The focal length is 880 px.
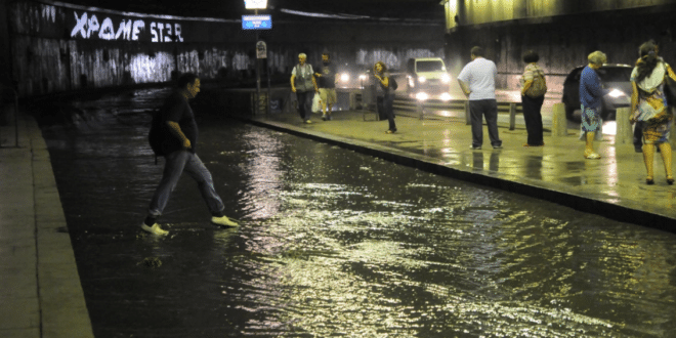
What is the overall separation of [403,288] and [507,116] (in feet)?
51.4

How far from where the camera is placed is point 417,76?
3256 cm

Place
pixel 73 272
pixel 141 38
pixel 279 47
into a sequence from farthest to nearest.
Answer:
1. pixel 279 47
2. pixel 141 38
3. pixel 73 272

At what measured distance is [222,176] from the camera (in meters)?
12.3

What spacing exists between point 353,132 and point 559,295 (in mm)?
12637

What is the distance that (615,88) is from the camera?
19.2 m

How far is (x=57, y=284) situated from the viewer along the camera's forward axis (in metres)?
5.88

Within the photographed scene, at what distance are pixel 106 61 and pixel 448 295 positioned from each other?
130 feet

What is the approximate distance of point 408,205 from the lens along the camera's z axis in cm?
955

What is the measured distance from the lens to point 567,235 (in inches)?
304

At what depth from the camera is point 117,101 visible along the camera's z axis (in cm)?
3375

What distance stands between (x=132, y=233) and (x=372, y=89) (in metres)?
15.7

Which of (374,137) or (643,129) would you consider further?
(374,137)

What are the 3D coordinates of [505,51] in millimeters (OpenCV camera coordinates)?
(6433, -4505, 33719)

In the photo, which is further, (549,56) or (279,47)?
(279,47)

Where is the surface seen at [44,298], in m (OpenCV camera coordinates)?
(-1.83, 0.81, 5.48)

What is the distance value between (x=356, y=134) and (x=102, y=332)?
1279 centimetres

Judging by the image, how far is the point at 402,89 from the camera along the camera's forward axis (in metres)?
39.2

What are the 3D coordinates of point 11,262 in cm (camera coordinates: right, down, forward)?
(-239, 69, 642)

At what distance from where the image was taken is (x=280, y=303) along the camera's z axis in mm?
5648

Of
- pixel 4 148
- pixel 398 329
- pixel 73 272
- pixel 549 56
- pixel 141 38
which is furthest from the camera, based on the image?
pixel 141 38

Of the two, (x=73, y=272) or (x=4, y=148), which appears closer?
(x=73, y=272)

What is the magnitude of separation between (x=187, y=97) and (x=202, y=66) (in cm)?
4569
